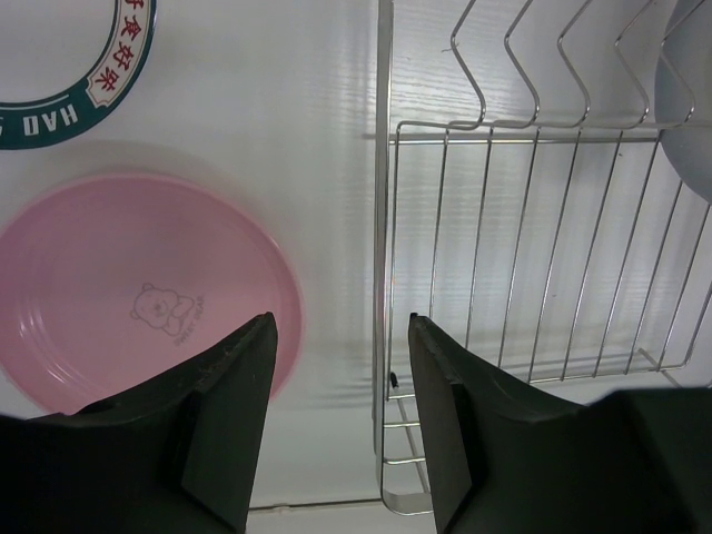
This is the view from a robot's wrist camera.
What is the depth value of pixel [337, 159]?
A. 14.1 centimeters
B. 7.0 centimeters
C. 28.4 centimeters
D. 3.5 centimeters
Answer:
C. 28.4 centimeters
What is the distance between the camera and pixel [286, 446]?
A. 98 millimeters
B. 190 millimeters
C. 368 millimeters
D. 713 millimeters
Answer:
C. 368 millimeters
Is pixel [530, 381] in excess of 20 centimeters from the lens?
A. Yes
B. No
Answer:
A. Yes
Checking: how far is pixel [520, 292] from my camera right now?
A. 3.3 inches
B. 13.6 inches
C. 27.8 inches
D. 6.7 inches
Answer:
B. 13.6 inches
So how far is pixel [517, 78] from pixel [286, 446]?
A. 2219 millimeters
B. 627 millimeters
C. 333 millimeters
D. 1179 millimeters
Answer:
C. 333 millimeters
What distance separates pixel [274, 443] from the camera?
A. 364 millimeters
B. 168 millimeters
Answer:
A. 364 millimeters
